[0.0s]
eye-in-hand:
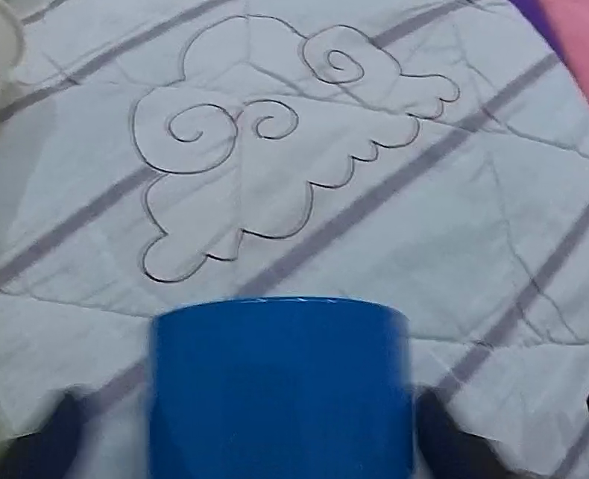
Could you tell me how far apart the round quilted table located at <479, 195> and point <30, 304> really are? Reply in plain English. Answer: They're about 7.0 inches apart.
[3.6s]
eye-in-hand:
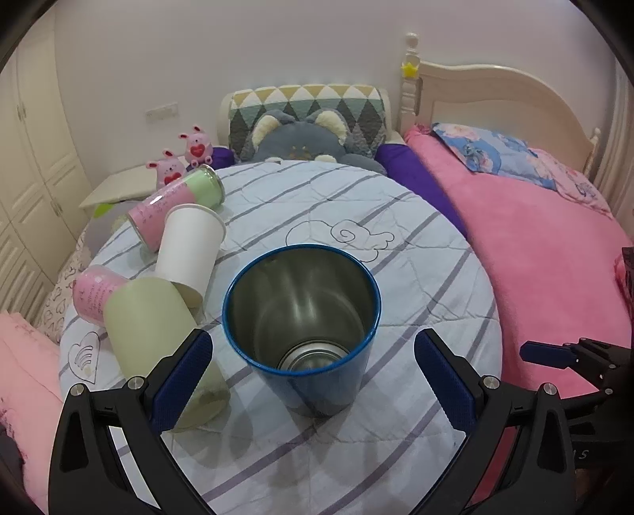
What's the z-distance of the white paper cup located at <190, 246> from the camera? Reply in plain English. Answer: I'd estimate 8.2 inches.
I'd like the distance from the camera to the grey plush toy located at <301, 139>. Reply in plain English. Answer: Close to 31.7 inches.
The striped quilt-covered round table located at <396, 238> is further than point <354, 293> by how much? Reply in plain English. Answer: About 6.4 inches.
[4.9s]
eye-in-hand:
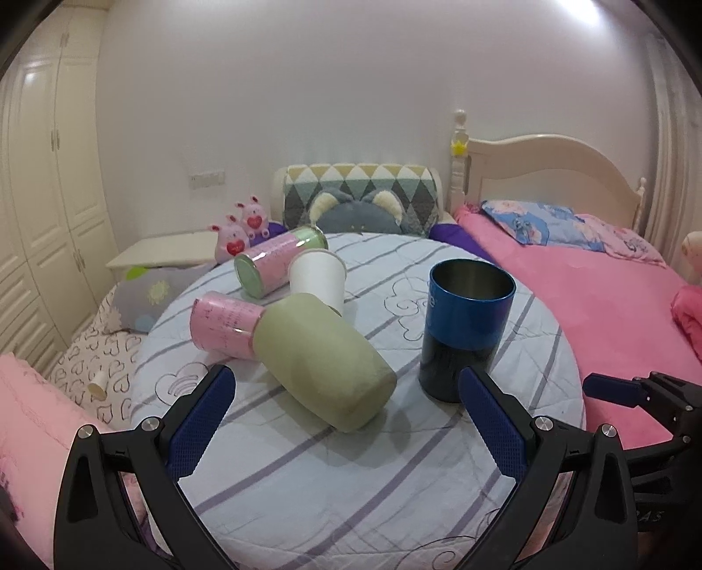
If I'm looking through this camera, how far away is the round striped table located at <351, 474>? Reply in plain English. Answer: Approximately 6.2 inches.
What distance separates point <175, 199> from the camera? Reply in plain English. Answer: 50.9 inches.
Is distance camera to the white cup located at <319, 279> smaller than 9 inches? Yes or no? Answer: no
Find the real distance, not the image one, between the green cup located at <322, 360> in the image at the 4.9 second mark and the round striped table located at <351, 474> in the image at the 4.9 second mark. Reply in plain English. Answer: Estimated: 3.4 inches.
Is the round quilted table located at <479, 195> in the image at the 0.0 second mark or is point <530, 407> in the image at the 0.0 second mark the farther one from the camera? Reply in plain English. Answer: The round quilted table located at <479, 195> in the image at the 0.0 second mark.
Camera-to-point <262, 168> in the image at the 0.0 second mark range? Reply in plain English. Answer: Depth: 6.7 inches.
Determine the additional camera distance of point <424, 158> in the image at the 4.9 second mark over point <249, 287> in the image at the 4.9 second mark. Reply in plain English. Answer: Point <424, 158> in the image at the 4.9 second mark is 31.3 inches farther back.
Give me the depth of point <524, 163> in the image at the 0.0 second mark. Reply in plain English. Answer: Looks like 7.5 inches.
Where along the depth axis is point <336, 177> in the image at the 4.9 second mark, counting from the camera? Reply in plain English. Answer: Approximately 43.3 inches.
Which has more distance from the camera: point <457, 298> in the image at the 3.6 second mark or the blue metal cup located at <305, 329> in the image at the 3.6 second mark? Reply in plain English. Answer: Point <457, 298> in the image at the 3.6 second mark is deeper.
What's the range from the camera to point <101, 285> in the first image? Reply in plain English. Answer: Roughly 5.7 inches from the viewpoint.
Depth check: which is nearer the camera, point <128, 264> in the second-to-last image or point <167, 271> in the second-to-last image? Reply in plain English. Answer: Point <167, 271> in the second-to-last image is nearer.
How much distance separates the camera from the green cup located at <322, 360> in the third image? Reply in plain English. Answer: Close to 7.1 inches.
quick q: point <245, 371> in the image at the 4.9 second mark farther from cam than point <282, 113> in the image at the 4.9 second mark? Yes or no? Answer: no
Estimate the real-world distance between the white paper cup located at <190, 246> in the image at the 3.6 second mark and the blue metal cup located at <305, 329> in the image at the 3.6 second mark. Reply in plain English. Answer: That's roughly 5.4 inches.
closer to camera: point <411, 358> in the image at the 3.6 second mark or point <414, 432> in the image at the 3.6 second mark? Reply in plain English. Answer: Going with point <414, 432> in the image at the 3.6 second mark.
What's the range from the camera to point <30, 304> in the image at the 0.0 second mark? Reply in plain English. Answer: It's roughly 5.5 inches from the lens.
